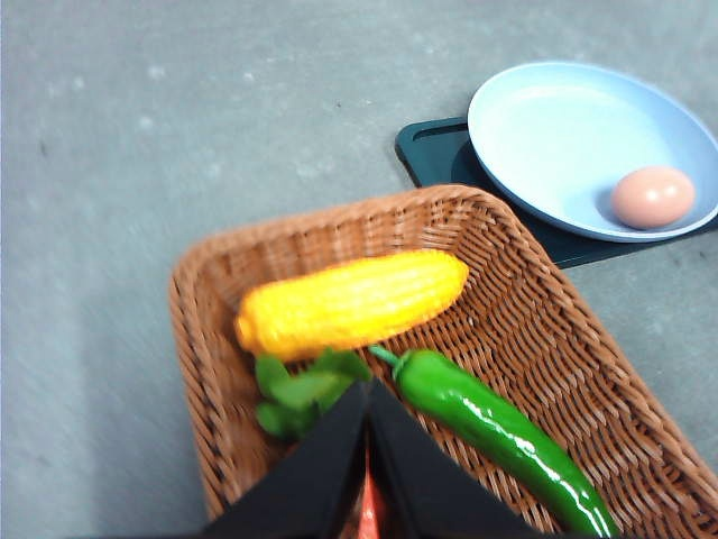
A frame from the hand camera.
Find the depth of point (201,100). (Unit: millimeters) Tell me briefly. Point (201,100) has a depth from the camera of 444 millimetres.
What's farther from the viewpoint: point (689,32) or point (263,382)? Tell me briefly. Of point (689,32) and point (263,382), the one farther from the camera is point (689,32).
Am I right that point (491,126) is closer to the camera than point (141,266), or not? nope
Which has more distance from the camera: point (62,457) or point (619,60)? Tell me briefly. Between point (619,60) and point (62,457), the more distant from the lens is point (619,60).
